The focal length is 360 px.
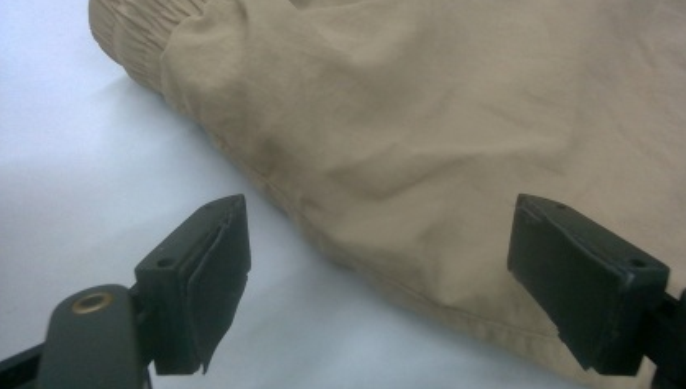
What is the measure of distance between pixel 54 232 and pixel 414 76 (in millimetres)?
165

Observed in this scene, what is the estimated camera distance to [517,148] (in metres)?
0.17

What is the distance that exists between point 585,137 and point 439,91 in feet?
0.27

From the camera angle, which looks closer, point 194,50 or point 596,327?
point 596,327

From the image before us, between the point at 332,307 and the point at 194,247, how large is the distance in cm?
7.8

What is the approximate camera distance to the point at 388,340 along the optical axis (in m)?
0.13

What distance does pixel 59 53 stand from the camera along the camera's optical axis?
0.613 ft

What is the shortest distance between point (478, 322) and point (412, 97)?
0.325 ft

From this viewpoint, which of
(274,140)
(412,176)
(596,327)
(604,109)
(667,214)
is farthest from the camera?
(604,109)

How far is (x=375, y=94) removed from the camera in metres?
0.15

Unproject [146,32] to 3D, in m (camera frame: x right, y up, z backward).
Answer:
(-0.077, 0.064, -0.139)

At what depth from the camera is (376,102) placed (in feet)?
0.48

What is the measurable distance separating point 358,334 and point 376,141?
0.07 metres

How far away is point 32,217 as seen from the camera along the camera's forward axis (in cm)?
14.0

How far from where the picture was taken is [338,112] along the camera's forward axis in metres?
0.13

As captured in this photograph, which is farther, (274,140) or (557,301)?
(274,140)

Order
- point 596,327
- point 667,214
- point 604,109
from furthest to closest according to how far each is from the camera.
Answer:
point 604,109
point 667,214
point 596,327

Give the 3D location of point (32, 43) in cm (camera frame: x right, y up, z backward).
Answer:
(-16.5, 8.0, -18.8)

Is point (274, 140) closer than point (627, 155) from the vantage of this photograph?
Yes

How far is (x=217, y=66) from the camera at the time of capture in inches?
4.82

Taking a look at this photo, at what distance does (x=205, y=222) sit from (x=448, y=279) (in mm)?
88

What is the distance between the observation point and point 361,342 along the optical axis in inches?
5.17

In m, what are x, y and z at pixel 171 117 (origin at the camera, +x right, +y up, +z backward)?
(-0.084, 0.038, -0.174)
